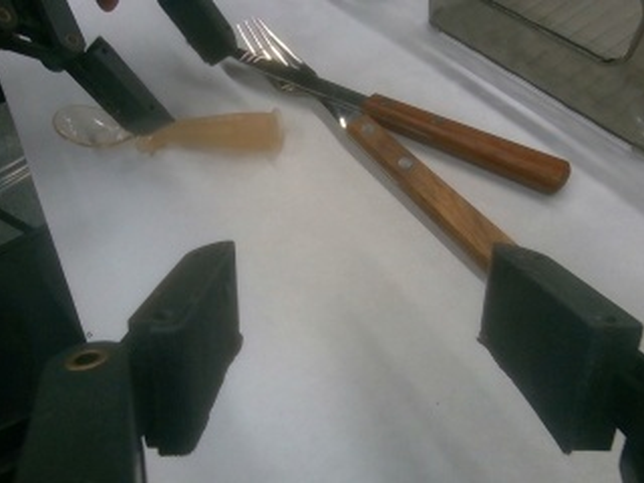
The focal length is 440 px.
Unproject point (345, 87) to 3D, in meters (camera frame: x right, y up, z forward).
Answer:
(0.012, 0.081, 0.229)

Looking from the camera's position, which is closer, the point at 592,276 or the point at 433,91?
the point at 592,276

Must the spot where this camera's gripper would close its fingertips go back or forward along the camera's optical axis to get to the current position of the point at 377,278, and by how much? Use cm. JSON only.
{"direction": "forward", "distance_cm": 6.8}

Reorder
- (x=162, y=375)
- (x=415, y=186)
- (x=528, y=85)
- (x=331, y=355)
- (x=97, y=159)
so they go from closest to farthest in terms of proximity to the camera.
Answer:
(x=162, y=375), (x=331, y=355), (x=415, y=186), (x=528, y=85), (x=97, y=159)

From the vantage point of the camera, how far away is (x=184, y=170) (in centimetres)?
22.8

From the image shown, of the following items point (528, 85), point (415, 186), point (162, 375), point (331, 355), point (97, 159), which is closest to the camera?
point (162, 375)

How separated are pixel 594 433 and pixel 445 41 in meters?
0.231

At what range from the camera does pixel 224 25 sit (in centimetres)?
22.5

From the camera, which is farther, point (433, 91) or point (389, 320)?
point (433, 91)

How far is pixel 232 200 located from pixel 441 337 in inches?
4.54

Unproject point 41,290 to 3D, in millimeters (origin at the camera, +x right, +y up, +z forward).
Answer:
(-164, -29, 254)

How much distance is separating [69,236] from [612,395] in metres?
0.228

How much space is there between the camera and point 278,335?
0.174 metres

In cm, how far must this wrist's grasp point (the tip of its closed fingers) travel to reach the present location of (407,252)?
7.7

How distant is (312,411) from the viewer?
0.518ft

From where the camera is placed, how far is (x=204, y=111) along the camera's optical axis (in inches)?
9.79

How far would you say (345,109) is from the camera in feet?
0.726

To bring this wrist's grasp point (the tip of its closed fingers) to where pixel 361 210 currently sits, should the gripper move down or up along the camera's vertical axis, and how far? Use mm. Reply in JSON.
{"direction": "up", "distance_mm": 21}

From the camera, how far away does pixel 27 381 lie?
213mm

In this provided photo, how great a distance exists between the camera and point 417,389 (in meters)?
0.157

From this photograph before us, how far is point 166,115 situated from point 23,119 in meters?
0.142

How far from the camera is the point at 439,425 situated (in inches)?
5.89

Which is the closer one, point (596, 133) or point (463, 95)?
point (596, 133)

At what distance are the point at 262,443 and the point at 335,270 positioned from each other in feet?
0.236

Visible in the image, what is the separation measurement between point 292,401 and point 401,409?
39 millimetres

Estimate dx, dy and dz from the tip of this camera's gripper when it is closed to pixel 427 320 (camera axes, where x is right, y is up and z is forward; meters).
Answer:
(0.032, -0.024, 0.056)

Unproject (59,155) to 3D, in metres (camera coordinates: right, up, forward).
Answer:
(-0.150, 0.049, 0.249)
